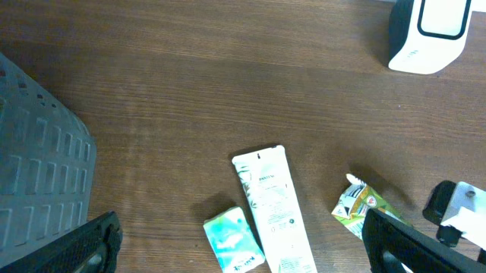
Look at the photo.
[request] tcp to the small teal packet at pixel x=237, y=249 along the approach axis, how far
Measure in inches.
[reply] Approx. 5.5 inches.
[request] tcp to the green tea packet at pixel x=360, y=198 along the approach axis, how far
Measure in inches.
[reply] Approx. 7.6 inches.
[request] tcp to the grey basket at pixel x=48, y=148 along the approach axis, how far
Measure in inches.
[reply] Approx. 4.6 inches.
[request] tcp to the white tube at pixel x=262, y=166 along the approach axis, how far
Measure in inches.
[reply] Approx. 8.4 inches.
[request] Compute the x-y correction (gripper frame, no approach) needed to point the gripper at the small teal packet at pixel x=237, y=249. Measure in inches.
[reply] To center the small teal packet at pixel x=237, y=249 on the tool axis, the gripper moves 0.3 inches left and 7.3 inches down.
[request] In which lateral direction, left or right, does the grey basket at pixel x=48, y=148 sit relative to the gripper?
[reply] Left!
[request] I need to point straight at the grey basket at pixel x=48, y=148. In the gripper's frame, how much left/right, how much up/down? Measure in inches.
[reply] Aligning the claw with the grey basket at pixel x=48, y=148 in gripper coordinates takes 6.7 inches left and 1.2 inches down.
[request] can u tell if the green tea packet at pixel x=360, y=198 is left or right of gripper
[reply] It's right for the green tea packet at pixel x=360, y=198.
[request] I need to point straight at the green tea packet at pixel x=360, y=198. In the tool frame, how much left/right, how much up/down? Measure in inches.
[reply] Aligning the claw with the green tea packet at pixel x=360, y=198 in the gripper frame takes 6.2 inches right and 5.9 inches down.
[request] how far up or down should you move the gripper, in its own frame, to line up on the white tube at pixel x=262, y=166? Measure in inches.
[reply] The up/down move of the end effector in its own frame that lines it up with the white tube at pixel x=262, y=166 is 4.4 inches down.
